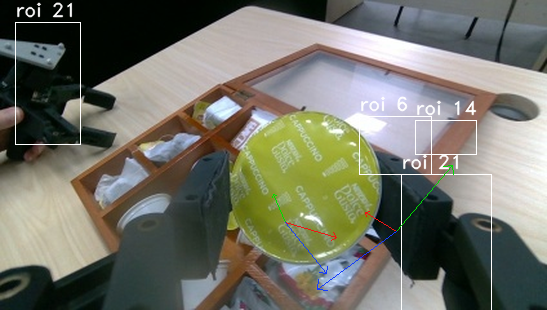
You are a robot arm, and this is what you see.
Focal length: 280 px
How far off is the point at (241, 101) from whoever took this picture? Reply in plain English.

Around 323 mm.

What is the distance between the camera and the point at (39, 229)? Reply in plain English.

Close to 305 mm.

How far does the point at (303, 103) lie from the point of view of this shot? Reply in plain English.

It's 355 mm away.

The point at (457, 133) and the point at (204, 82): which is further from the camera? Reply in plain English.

That's the point at (204, 82).

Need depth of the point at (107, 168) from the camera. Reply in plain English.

Close to 289 mm.

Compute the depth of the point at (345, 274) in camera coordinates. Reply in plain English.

Roughly 183 mm from the viewpoint.

